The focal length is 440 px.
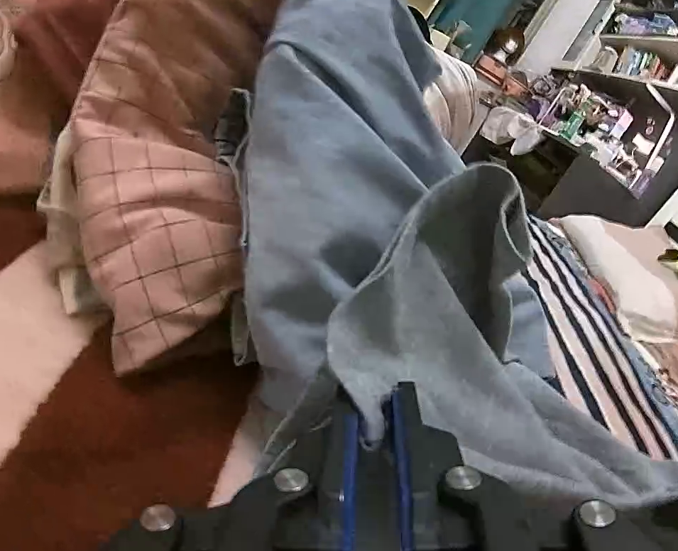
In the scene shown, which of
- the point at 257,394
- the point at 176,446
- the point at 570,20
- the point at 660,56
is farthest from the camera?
the point at 570,20

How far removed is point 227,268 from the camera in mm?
175

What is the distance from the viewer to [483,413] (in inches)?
5.69

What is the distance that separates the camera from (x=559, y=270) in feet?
2.69

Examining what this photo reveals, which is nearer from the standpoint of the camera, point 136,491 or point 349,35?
point 136,491

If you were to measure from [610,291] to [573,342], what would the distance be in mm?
389

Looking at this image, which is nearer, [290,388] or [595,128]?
[290,388]

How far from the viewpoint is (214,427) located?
0.17 m

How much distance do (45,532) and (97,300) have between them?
0.10 m

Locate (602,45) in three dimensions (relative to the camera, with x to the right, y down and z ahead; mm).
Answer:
(1515, -1370, 1959)

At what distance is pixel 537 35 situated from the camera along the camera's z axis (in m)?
2.39

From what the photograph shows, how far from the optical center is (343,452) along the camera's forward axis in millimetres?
85

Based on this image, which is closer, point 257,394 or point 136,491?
point 136,491

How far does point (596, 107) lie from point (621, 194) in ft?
2.86

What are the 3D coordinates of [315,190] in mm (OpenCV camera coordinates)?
(-9, -30, 154)

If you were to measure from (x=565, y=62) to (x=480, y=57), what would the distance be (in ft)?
1.88

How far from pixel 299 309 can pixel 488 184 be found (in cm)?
8.1

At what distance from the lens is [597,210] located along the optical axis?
132.4cm

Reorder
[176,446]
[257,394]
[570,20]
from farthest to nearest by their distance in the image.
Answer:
[570,20]
[257,394]
[176,446]

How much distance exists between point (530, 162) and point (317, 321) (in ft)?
5.95

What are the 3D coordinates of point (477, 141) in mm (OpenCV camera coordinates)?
(786, -775, 2342)

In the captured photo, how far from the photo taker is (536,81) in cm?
241.6

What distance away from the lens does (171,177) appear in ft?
0.56
